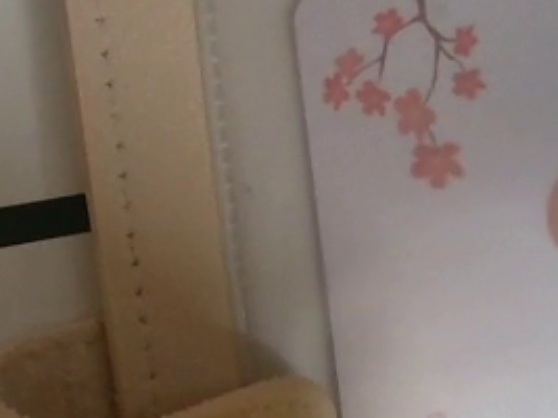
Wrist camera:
I'm checking: pixel column 352, row 283 further than 0.07 m from the camera?
a. Yes
b. No
Answer: a.
how far away is pixel column 3, row 59 from the camera in this shot
a. 0.120 m
b. 0.052 m
c. 0.034 m
d. 0.079 m
Answer: d.
How far away does pixel column 533, row 134 sit from the point where this was shot?
a. 0.289 m
b. 0.096 m
c. 0.502 m
d. 0.167 m
Answer: b.
How far apart, point to point, are pixel column 533, row 134 and pixel column 427, row 314?
Answer: 0.024 m
Estimate the camera's range to pixel column 111, row 249.
a. 0.150 m
b. 0.024 m
c. 0.081 m
d. 0.044 m
Answer: c.
What is the distance between the camera and pixel column 496, row 222?
a. 0.138 m
b. 0.200 m
c. 0.095 m
Answer: c.
Please tell me the depth of pixel column 427, row 314 as seen from the camera.
a. 0.191 m
b. 0.093 m
Answer: b.
